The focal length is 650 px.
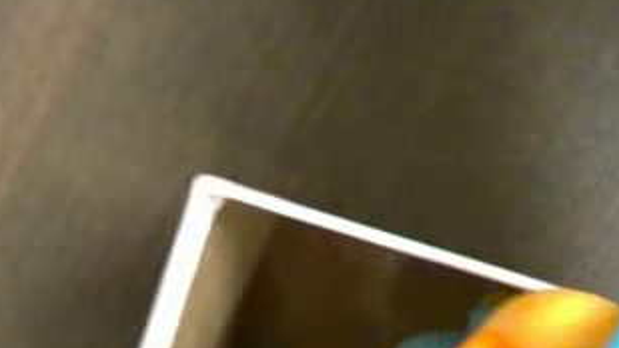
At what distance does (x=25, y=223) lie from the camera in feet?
0.84

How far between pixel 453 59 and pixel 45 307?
0.599 feet

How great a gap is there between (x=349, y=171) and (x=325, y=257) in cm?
3.2

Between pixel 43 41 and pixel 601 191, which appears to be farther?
pixel 43 41

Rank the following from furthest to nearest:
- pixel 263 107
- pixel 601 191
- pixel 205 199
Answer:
pixel 263 107 → pixel 601 191 → pixel 205 199

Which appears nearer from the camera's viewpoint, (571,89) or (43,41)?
(571,89)

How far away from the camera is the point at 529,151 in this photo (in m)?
0.23

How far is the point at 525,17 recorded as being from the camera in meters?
0.23

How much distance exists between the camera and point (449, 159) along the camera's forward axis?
0.23 meters

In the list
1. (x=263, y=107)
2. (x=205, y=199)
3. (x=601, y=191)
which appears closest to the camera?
(x=205, y=199)

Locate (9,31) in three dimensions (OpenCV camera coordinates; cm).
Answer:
(-12.5, -6.0, 26.5)

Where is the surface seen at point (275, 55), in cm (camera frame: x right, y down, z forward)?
(-1.3, -4.4, 24.7)

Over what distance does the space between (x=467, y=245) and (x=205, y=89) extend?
0.11m

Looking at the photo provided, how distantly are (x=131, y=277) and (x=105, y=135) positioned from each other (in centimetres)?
5.7

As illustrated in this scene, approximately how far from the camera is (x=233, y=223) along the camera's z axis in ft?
0.55

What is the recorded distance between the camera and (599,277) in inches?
8.76

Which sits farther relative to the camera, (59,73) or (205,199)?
(59,73)

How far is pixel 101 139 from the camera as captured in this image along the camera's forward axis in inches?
10.00

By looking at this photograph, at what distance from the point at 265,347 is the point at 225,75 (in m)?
0.10

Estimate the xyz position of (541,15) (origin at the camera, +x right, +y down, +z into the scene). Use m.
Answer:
(0.077, -0.053, 0.234)

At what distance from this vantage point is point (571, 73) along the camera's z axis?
9.08 inches

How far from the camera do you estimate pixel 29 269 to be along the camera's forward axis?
253 millimetres

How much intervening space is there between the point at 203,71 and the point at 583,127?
13.5 cm
